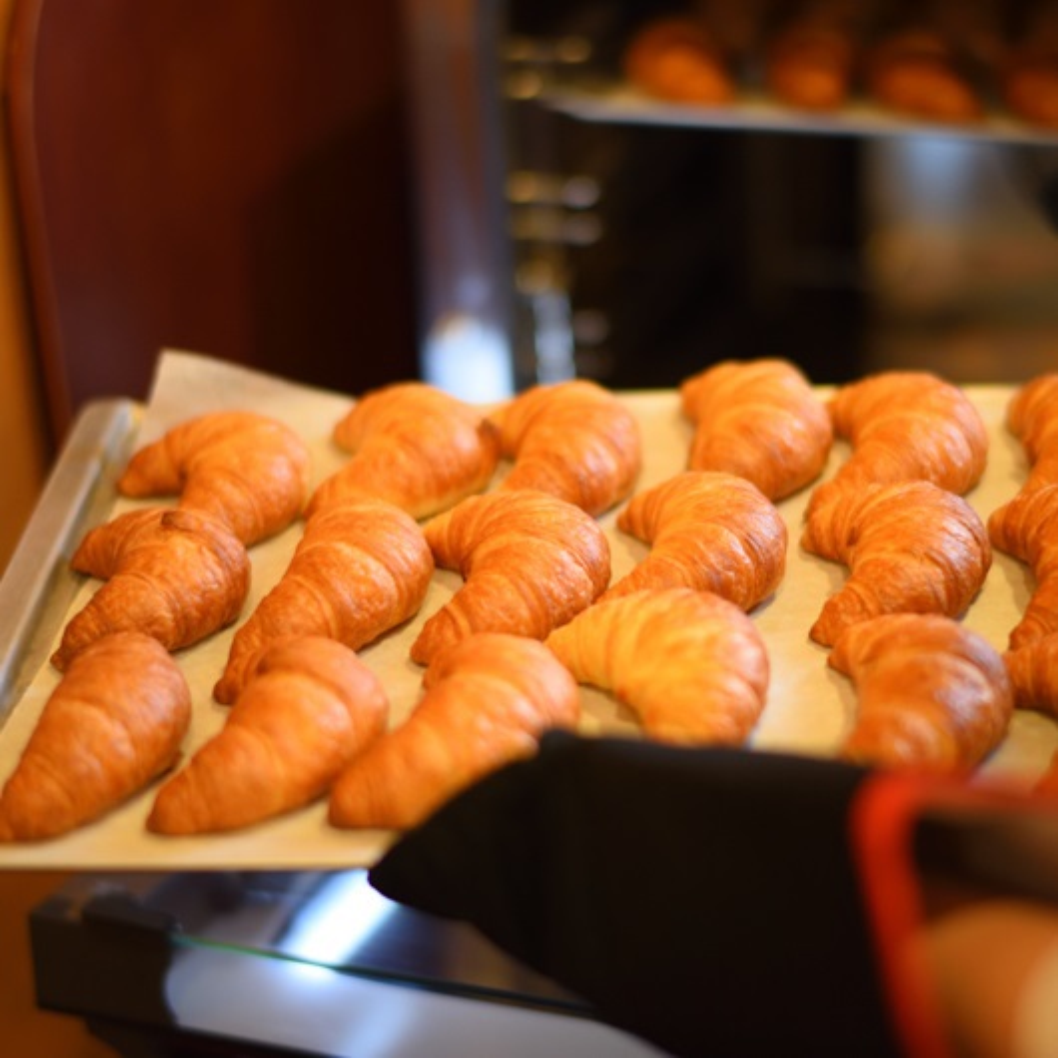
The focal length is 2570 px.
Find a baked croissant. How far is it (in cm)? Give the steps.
Pixel: (458, 731)
Edges: (332, 823), (553, 657)
Span in pixels = √((553 − 332)² + (823 − 657)²) = 276 px
True span ≈ 12.5 cm
Depth = focal length × true span / span in pixels = 2570 × 12.5 / 276 = 116.4 cm
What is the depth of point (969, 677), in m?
1.162
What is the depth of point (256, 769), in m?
1.169
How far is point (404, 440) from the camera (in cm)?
147.3
